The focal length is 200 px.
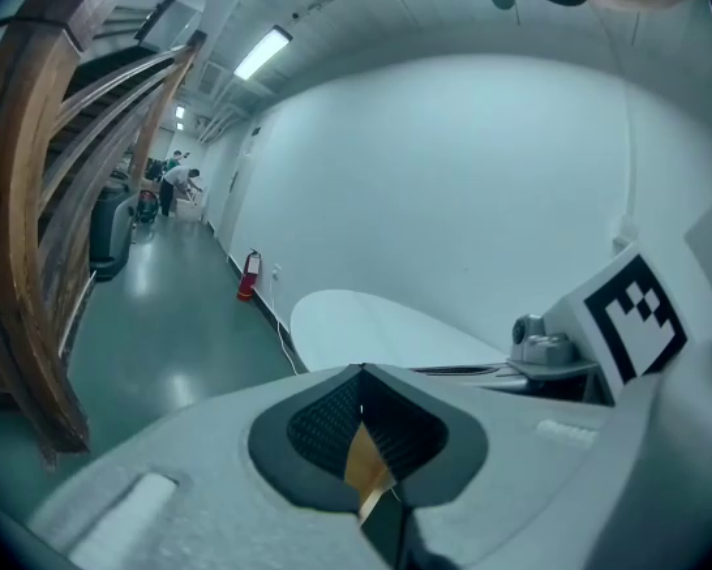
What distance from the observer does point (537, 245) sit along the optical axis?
0.539 meters

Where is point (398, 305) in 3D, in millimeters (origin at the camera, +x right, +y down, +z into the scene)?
(149, 75, 683)

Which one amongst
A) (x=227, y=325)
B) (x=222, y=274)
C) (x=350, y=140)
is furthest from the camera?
(x=222, y=274)

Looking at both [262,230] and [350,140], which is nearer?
[350,140]

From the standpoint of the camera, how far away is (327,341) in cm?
33.0

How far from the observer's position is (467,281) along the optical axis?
0.707 meters

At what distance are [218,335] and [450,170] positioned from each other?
172.1 cm

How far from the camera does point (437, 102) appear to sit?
2.430 feet

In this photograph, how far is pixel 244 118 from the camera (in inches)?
106.06

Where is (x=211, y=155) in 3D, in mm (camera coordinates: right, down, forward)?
(-3836, -3287, 3895)

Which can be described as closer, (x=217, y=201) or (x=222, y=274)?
(x=222, y=274)

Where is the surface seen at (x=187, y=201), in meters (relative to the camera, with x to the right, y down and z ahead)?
(-3.840, -1.793, 3.452)

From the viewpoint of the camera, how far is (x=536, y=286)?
54.6 centimetres

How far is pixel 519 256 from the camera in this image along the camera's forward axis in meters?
0.582

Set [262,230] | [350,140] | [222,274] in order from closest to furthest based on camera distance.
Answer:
[350,140]
[262,230]
[222,274]

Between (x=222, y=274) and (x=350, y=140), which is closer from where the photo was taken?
(x=350, y=140)

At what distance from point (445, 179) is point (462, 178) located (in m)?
0.076

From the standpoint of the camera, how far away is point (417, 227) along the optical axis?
837mm

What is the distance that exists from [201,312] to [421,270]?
164.1cm

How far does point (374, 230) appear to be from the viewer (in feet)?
3.218

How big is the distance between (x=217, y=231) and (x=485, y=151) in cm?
368.7

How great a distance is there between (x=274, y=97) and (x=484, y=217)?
3.314 meters

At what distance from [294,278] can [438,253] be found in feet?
3.318
